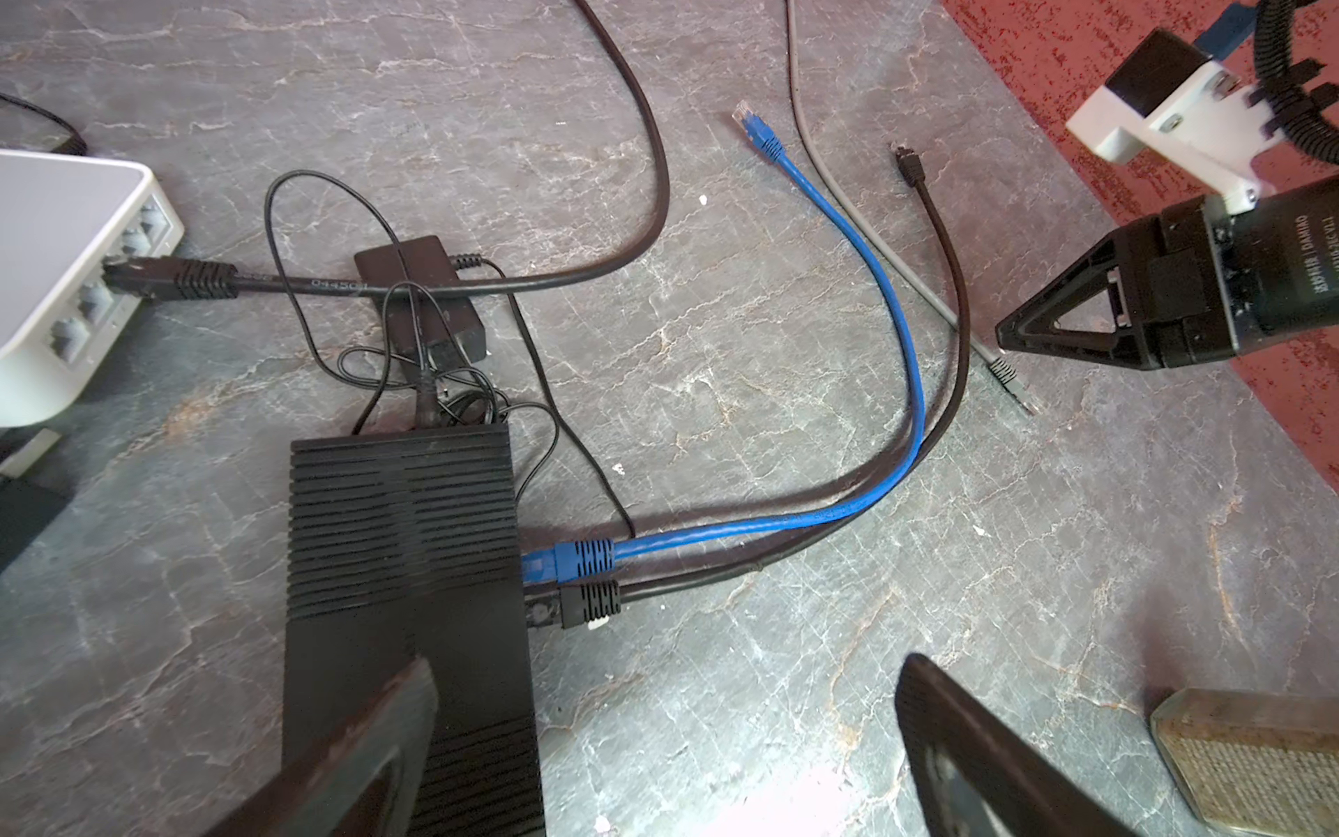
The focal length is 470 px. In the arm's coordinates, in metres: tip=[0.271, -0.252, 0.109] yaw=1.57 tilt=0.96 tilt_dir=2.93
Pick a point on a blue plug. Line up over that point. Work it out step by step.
Blue plug: pixel (572, 562)
Spot straight below the gripper: (584, 680)
Error right in the image ~ -0.010 m
Error up in the image ~ 0.037 m
Image right, in the arm's axes = (cos(yaw), sin(yaw)) = (cos(1.57), sin(1.57)) = (0.001, 1.000)
Image up, in the arm's axes = (-sin(yaw), cos(yaw)) = (-1.000, 0.001)
Move = error right * image right + error up * image up = -0.010 * (0.001, 1.000) + 0.037 * (-1.000, 0.001) = (-0.037, -0.010) m
Target = tip + move = (0.271, -0.252) + (-0.037, -0.010) = (0.234, -0.262) m
Distance to move = sqrt((-0.037)**2 + (-0.010)**2) = 0.038 m
Lined up to begin with (within 0.02 m)? 0.038 >= 0.02, so no
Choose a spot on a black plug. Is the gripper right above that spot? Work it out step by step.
Black plug: pixel (590, 605)
Spot straight below the gripper: (584, 680)
Error right in the image ~ -0.002 m
Error up in the image ~ 0.023 m
Image right, in the arm's axes = (cos(yaw), sin(yaw)) = (cos(1.57), sin(1.57)) = (0.001, 1.000)
Image up, in the arm's axes = (-sin(yaw), cos(yaw)) = (-1.000, 0.001)
Move = error right * image right + error up * image up = -0.002 * (0.001, 1.000) + 0.023 * (-1.000, 0.001) = (-0.023, -0.002) m
Target = tip + move = (0.271, -0.252) + (-0.023, -0.002) = (0.248, -0.254) m
Distance to move = sqrt((-0.023)**2 + (-0.002)**2) = 0.023 m
Lined up (within 0.02 m)? 0.023 >= 0.02, so no
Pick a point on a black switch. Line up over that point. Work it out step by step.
Black switch: pixel (405, 579)
Spot straight below the gripper: (584, 680)
Error right in the image ~ -0.062 m
Error up in the image ~ 0.027 m
Image right, in the arm's axes = (cos(yaw), sin(yaw)) = (cos(1.57), sin(1.57)) = (0.001, 1.000)
Image up, in the arm's axes = (-sin(yaw), cos(yaw)) = (-1.000, 0.001)
Move = error right * image right + error up * image up = -0.062 * (0.001, 1.000) + 0.027 * (-1.000, 0.001) = (-0.027, -0.062) m
Target = tip + move = (0.271, -0.252) + (-0.027, -0.062) = (0.244, -0.314) m
Distance to move = sqrt((-0.027)**2 + (-0.062)**2) = 0.068 m
Lined up to begin with (within 0.02 m)? 0.068 >= 0.02, so no
